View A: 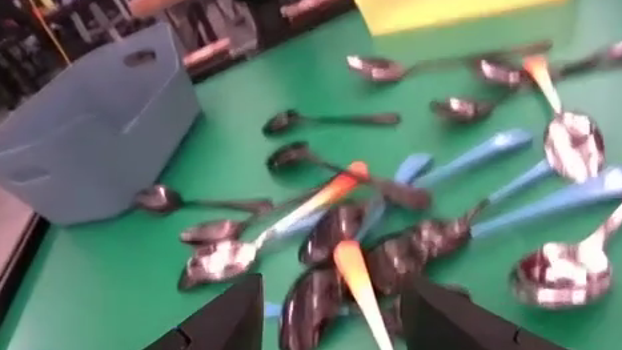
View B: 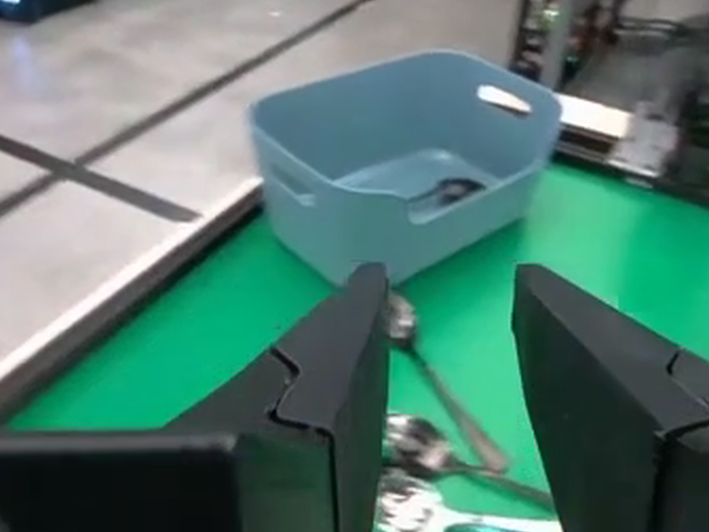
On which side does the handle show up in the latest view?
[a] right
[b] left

[a] right

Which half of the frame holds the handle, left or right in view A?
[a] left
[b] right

[b] right

